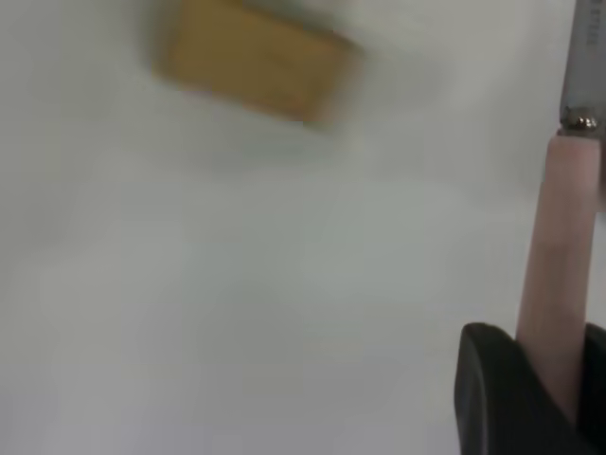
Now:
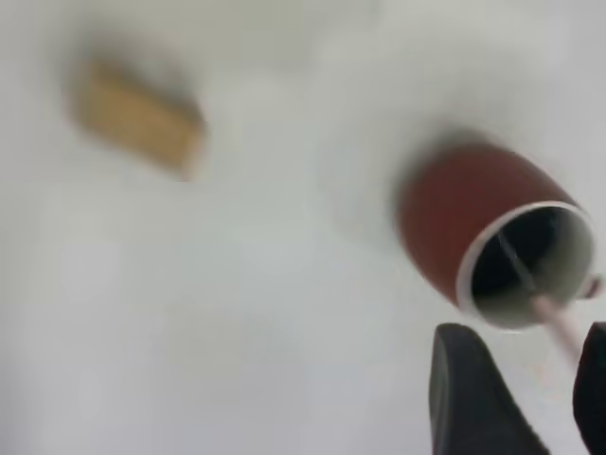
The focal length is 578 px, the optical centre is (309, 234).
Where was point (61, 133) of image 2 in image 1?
[158, 106]
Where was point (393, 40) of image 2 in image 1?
out of view
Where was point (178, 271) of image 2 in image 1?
[325, 277]
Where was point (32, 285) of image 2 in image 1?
[142, 323]
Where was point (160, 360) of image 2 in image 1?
[310, 394]
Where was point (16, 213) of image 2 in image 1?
[111, 230]
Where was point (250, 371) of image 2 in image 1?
[422, 392]
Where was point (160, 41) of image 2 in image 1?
out of view
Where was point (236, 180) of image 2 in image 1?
[396, 141]
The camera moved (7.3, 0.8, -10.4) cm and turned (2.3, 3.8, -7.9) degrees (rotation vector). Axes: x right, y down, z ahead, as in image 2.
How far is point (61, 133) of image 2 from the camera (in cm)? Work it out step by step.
Match in image 1: (158, 106)
Lens distortion: small
With the camera's turn undone = (158, 106) rotated by (-2.3, -3.8, 7.9) degrees = (136, 106)
Parallax in x = 136 - 61 = 75 px
Pixels from centre = 136 - 309 = -173 px
Depth = (focal length × move right - pixels from centre × move ahead) / parallax = (578 × 7.3 - (-173) × (-10.4)) / 75 = (4219.4 - 1799.2) / 75 = 2420.2 / 75 = 32.3 cm
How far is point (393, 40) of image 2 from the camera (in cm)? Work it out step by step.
Match in image 1: out of view, so can't triangulate
Depth ≈ 35.0 cm
